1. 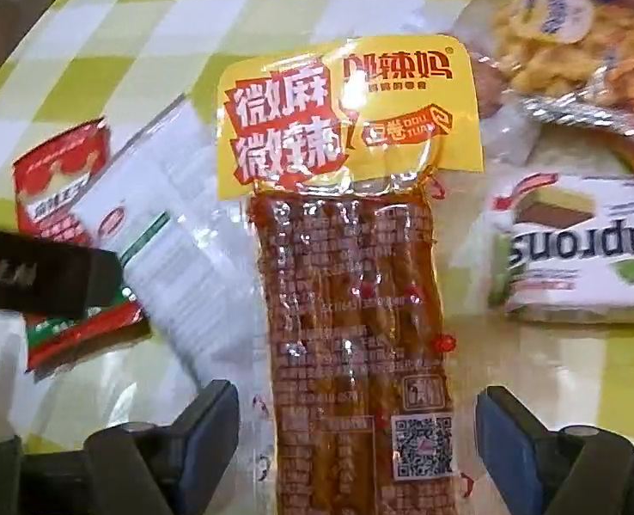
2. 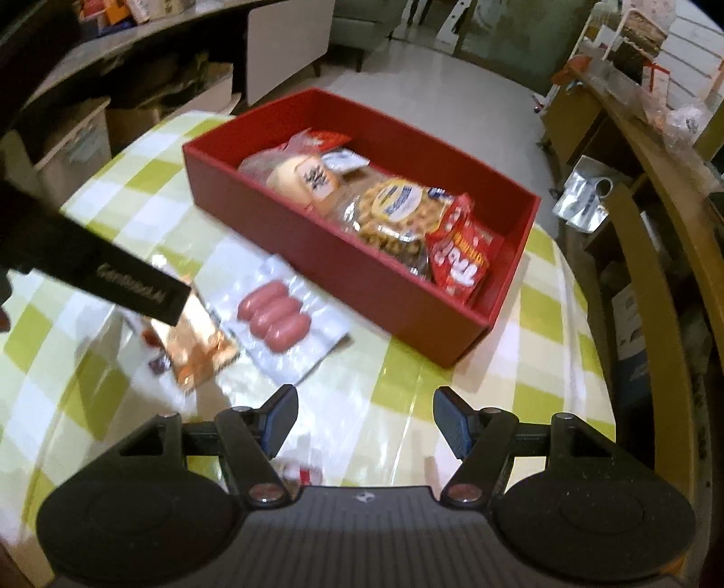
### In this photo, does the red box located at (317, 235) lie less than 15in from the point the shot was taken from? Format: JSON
{"estimate": true}

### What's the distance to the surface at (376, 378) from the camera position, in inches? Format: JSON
{"estimate_in": 9.2}

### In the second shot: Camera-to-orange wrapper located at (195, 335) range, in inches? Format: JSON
{"estimate_in": 8.4}

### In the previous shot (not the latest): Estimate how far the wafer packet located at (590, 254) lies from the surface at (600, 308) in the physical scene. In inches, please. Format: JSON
{"estimate_in": 0.8}

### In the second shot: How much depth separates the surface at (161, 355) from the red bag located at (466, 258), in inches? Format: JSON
{"estimate_in": 2.3}

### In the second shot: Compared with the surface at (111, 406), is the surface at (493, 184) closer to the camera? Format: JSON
{"estimate": false}

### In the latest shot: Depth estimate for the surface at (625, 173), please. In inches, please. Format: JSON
{"estimate_in": 27.9}

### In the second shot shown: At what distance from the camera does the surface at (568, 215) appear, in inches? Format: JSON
{"estimate_in": 25.2}

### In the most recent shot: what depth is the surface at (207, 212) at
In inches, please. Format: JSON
{"estimate_in": 11.0}

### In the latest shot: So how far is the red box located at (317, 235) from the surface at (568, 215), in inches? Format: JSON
{"estimate_in": 26.4}

